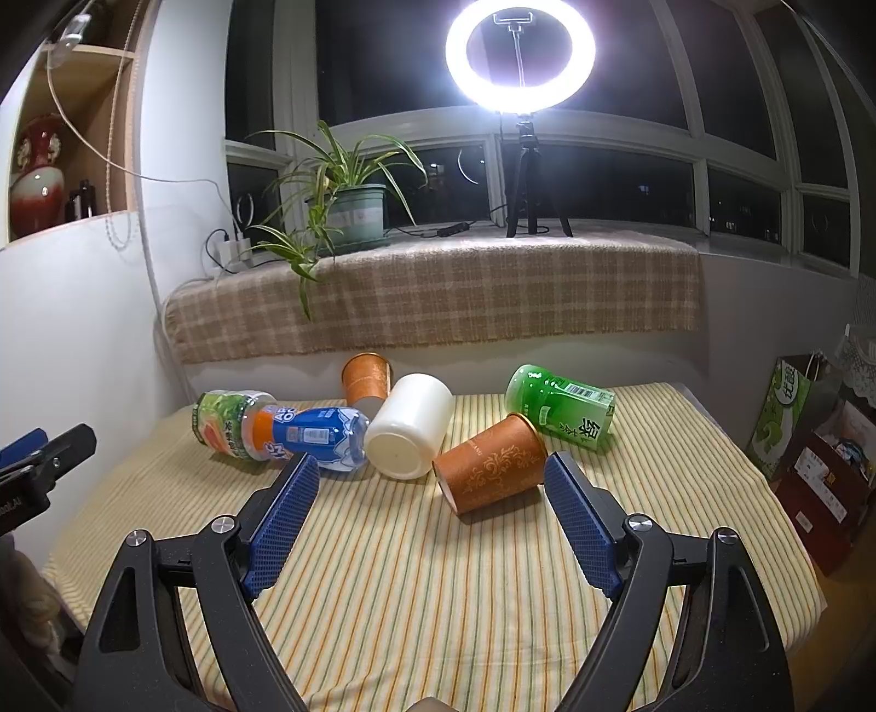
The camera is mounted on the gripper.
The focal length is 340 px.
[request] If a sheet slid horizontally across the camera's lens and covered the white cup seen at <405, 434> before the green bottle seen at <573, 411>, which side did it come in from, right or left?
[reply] Left
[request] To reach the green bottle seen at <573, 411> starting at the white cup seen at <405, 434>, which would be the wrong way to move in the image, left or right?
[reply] Left
